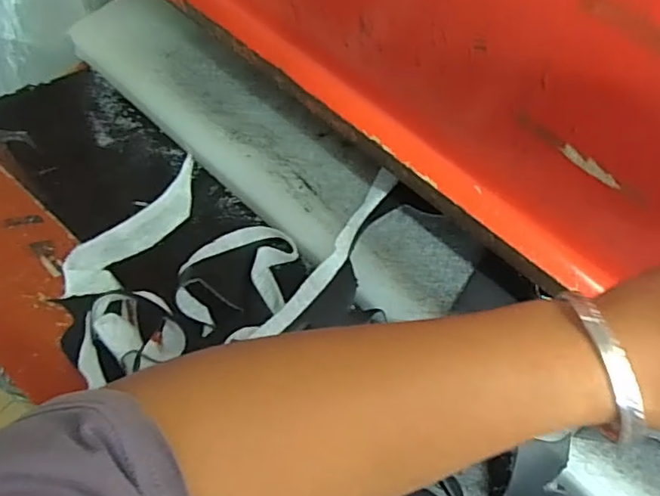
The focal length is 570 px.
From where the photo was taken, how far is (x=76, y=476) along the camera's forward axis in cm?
17.5

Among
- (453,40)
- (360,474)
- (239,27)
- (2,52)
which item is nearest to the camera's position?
(360,474)

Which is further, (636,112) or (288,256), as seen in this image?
(288,256)

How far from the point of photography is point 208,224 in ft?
1.760

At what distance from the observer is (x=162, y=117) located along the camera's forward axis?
0.554m

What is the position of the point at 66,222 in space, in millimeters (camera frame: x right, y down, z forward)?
(-235, -22, 509)

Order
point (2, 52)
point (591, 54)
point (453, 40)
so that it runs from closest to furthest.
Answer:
point (591, 54) < point (453, 40) < point (2, 52)

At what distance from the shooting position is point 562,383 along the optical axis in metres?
0.211

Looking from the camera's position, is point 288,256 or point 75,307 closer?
point 75,307

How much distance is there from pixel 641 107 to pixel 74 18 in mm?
524

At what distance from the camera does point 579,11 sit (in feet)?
0.967

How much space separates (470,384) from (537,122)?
22.3cm

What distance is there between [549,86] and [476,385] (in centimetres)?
21.4

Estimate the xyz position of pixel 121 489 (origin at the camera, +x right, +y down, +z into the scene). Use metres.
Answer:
(-0.066, 0.077, 0.182)

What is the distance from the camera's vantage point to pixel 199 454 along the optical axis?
0.199 metres

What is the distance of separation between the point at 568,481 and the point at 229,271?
0.320 metres

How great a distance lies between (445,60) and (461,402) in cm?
25.7

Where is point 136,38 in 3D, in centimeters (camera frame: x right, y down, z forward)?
(-19.3, -20.9, 57.0)

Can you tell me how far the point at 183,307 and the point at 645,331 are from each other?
0.365 meters

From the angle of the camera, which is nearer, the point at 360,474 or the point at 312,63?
the point at 360,474

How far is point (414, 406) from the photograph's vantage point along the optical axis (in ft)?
0.675

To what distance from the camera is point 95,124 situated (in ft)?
1.835

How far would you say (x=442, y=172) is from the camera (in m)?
0.451
